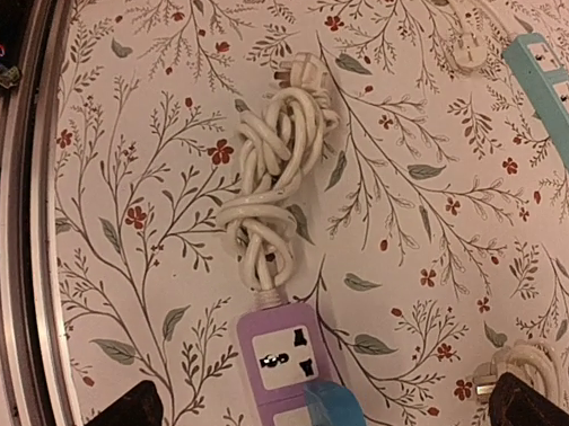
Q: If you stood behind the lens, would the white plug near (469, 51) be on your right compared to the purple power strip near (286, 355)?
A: yes
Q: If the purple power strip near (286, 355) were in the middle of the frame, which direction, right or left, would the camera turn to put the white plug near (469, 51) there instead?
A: right
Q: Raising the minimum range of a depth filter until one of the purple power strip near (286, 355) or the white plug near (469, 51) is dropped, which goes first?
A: the purple power strip
